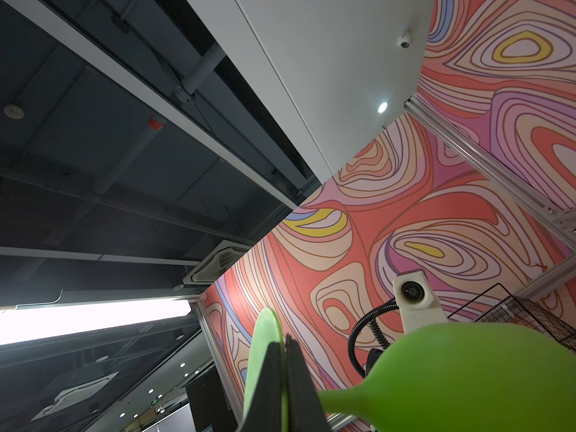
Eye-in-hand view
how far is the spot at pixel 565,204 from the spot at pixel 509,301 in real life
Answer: Estimated: 0.25 m.
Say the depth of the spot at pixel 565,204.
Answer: Roughly 0.58 m from the viewpoint.
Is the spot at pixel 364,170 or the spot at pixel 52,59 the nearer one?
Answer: It looks like the spot at pixel 364,170 is nearer.
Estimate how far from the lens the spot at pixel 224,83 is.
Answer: The spot at pixel 224,83 sits about 2.12 m away.
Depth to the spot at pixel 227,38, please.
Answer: 1.44 m or so.
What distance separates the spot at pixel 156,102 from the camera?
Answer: Depth: 1.37 m.
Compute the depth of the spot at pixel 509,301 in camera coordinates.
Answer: That's 0.60 m.
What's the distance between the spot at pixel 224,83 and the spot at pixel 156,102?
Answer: The distance is about 0.92 m.
